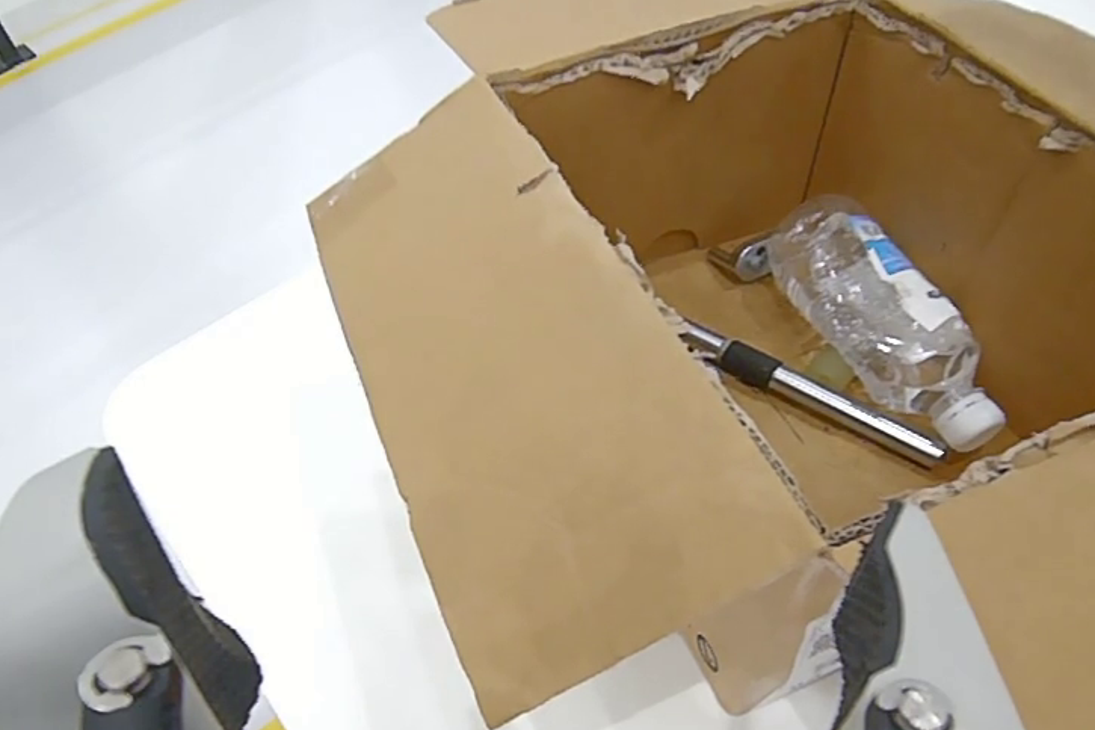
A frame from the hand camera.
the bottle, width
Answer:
approximately 63 millimeters
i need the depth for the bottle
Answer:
approximately 429 millimeters
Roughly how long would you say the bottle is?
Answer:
approximately 182 millimeters
